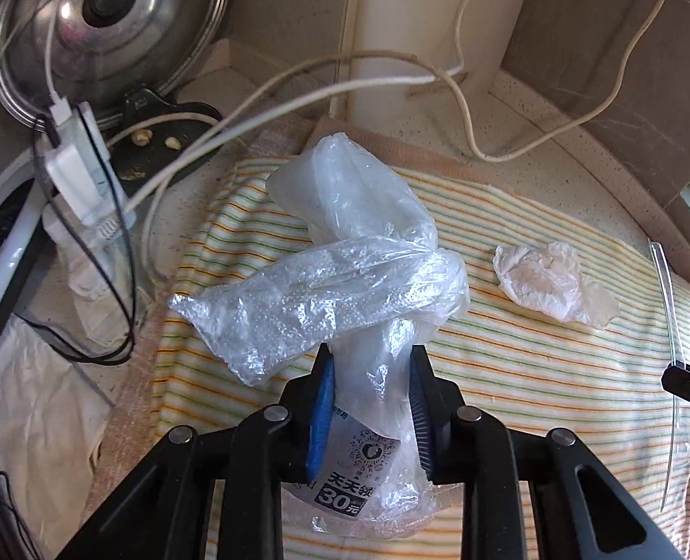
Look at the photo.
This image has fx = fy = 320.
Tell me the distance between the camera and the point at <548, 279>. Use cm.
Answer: Roughly 19.9 cm.
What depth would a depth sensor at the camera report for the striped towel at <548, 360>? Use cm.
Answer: Roughly 18.7 cm.
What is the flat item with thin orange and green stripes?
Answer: A striped cloth
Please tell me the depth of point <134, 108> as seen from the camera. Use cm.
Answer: Roughly 24.6 cm.
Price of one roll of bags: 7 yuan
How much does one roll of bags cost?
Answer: 7 yuan
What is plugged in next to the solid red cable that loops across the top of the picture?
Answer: The cable looping across the top is not red; it is a whitish cream colour.
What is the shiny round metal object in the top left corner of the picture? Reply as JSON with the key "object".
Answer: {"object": "pot lid"}
